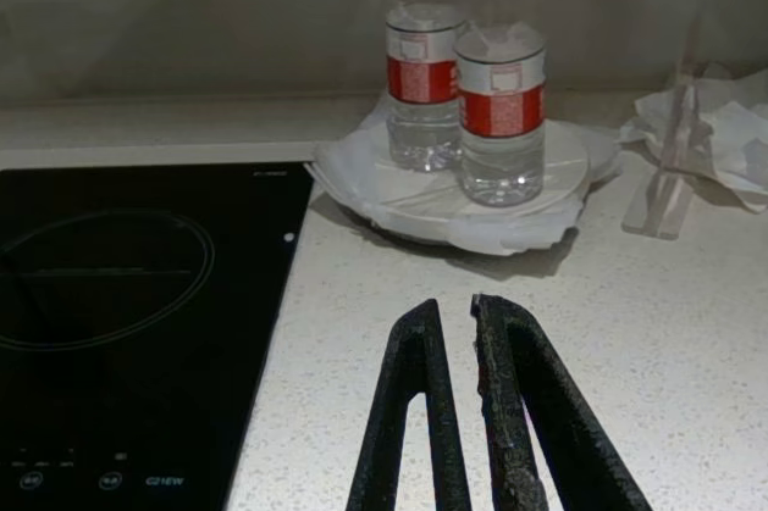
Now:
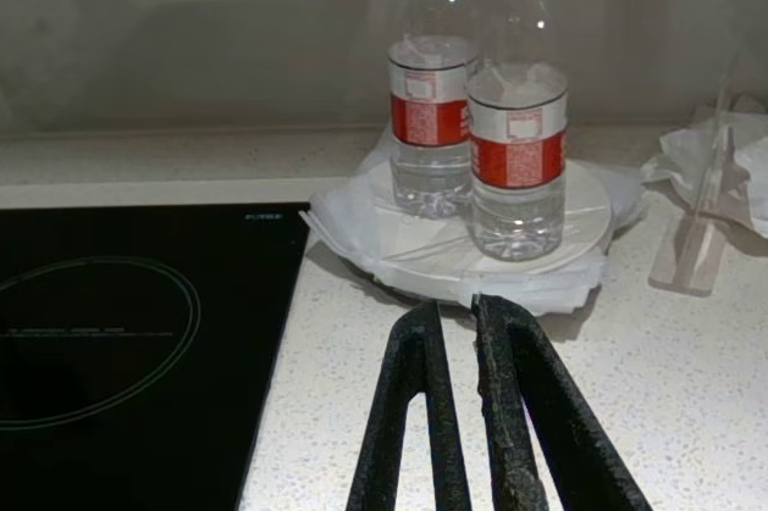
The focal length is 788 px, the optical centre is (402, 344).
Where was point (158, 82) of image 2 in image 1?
[172, 51]
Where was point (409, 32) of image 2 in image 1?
[403, 0]
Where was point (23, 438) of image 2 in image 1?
[58, 357]
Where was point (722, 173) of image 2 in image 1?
[690, 131]
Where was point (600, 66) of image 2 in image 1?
[579, 36]
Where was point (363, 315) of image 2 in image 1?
[361, 256]
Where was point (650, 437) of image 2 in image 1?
[617, 354]
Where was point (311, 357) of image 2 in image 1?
[315, 291]
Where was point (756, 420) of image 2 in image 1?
[712, 340]
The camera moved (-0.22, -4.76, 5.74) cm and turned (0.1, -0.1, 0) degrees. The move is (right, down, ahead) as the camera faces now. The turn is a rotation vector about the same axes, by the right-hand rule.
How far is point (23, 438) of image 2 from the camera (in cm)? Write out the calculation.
In image 1: (58, 357)
Lens distortion: small
Without the rotation = (58, 357) rotated by (-0.1, 0.1, 0) degrees = (60, 358)
Parallax in y = 358 - 438 = -80 px
Pixels from centre = 358 - 344 = 14 px
Depth = (focal length · move down - pixels from centre · move ahead) / parallax = (788 · (-4.76) - 14 · 5.74) / (-80) = (-3750.88 - 80.36) / (-80) = -3831.24 / (-80) = 47.9 cm
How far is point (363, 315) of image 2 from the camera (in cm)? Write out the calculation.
In image 1: (361, 256)
Lens distortion: small
Without the rotation = (361, 256) rotated by (-0.1, 0.1, 0) degrees = (362, 257)
Parallax in y = 257 - 315 = -58 px
Pixels from centre = 257 - 344 = -87 px
Depth = (focal length · move down - pixels from centre · move ahead) / parallax = (788 · (-4.76) - (-87) · 5.74) / (-58) = (-3750.88 - (-499.38)) / (-58) = -3251.5 / (-58) = 56.1 cm
